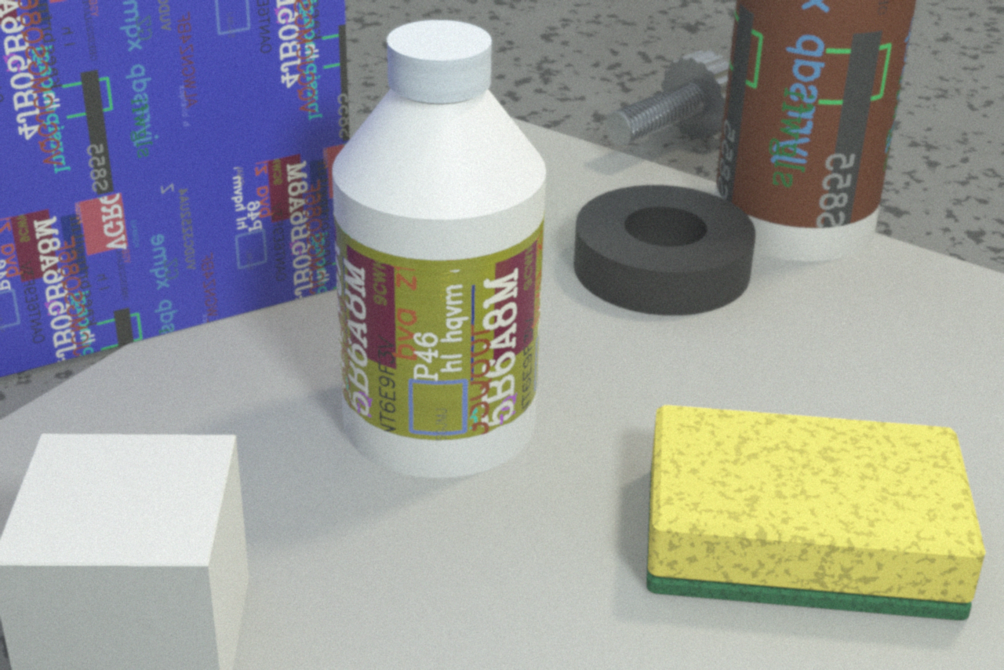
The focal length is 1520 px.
Please report the distance between the lens and the sponge located at column 812, row 513.
[A] 1157 mm
[B] 706 mm
[C] 431 mm
[D] 1896 mm
-> C
The bottle located at column 438, row 263 nearer to the lens than the bolt located at column 678, row 102?
[A] Yes
[B] No
-> A
In this photo, does pixel column 249, row 238 lie less than 1100 mm from the point the shot was taken from?
[A] Yes
[B] No
-> A
